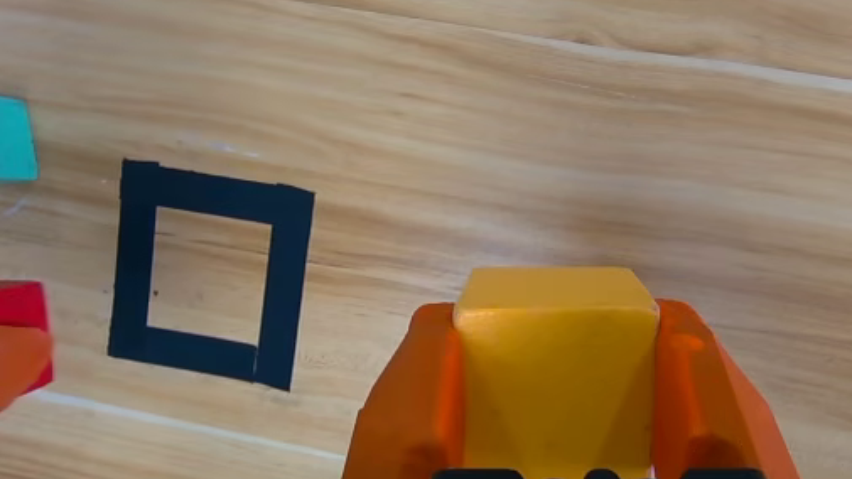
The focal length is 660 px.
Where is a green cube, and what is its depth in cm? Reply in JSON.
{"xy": [9, 137], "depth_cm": 32.2}
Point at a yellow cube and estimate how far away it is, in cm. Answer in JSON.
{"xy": [554, 370], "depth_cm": 13.6}
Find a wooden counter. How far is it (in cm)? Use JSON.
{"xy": [746, 176], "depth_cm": 30.0}
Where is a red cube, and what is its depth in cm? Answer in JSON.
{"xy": [12, 307], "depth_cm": 23.8}
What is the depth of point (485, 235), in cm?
31.6
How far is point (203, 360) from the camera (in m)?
0.341
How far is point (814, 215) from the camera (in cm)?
29.9
